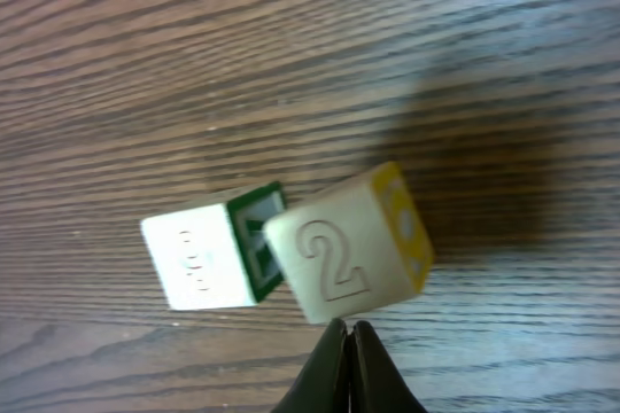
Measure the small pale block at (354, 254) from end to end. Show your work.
Actual size ≈ 3.0 cm
Endpoints: (326, 189), (377, 307)
Size in pixels = √((377 − 326)² + (307 − 189)²) = 129 px
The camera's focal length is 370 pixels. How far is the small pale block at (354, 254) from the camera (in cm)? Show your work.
Depth = focal length × actual size ÷ size in pixels = 370 × 3.0 ÷ 129 = 8.6 cm
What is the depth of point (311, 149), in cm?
11.6
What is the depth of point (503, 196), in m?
0.101
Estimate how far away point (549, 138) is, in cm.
9.4
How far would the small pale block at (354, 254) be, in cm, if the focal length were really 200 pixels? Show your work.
Depth = focal length × actual size ÷ size in pixels = 200 × 3.0 ÷ 129 = 4.7 cm
